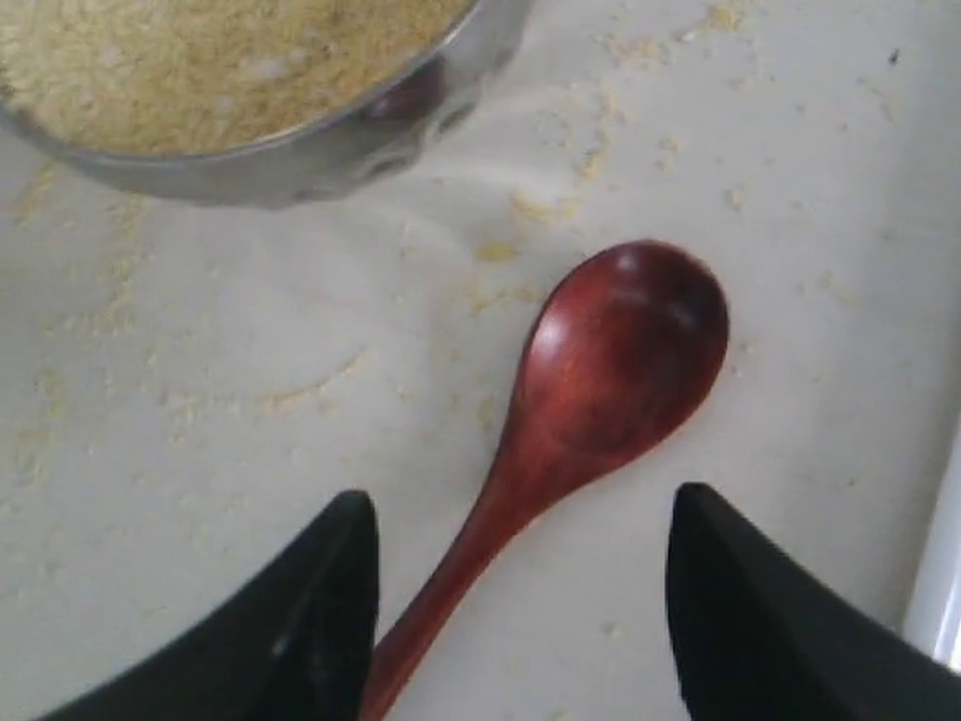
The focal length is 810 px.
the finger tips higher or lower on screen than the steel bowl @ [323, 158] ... lower
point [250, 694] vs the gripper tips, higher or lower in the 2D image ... lower
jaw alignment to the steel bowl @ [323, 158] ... 4 cm left; 5 cm up
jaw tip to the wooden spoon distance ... 7 cm
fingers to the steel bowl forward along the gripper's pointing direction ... 6 cm
